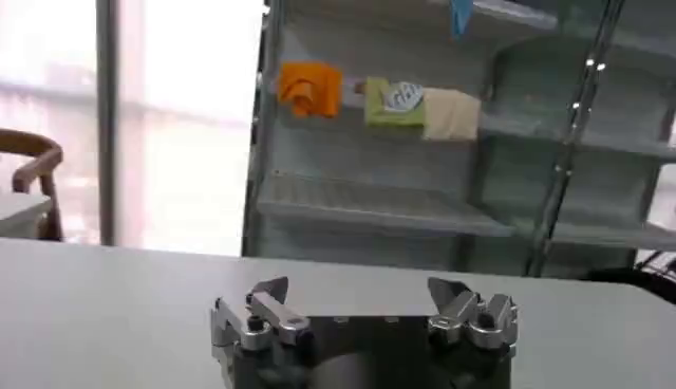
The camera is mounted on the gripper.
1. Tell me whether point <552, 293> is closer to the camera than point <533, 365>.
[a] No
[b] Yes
[a] No
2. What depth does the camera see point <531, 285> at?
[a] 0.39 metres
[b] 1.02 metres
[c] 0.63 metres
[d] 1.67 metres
[c] 0.63 metres
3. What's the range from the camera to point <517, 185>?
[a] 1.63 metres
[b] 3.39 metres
[a] 1.63 metres
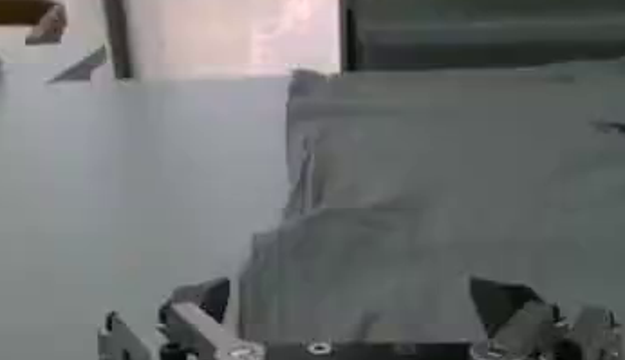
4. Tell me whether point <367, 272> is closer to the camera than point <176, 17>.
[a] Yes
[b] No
[a] Yes
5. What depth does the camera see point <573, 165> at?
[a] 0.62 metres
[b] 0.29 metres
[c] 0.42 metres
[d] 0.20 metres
[c] 0.42 metres
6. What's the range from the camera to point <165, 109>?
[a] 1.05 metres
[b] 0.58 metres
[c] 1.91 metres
[b] 0.58 metres
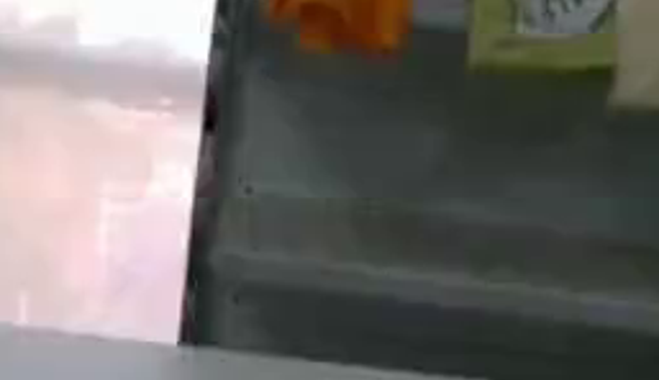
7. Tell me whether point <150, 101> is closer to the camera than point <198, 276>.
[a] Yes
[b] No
[b] No
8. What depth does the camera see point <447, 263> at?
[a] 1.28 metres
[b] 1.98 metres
[a] 1.28 metres
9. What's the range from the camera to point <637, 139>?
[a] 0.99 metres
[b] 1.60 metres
[b] 1.60 metres
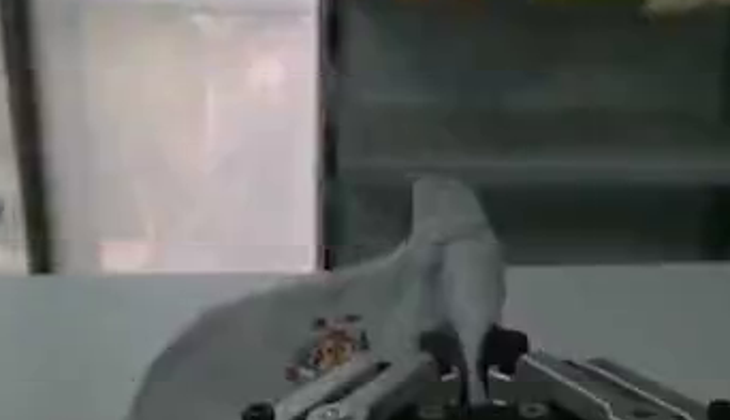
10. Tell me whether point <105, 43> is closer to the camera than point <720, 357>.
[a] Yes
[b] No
[b] No
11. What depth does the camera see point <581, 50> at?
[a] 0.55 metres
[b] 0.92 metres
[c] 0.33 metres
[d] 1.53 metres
[d] 1.53 metres
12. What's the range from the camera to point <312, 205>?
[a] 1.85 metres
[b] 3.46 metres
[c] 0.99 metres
[a] 1.85 metres
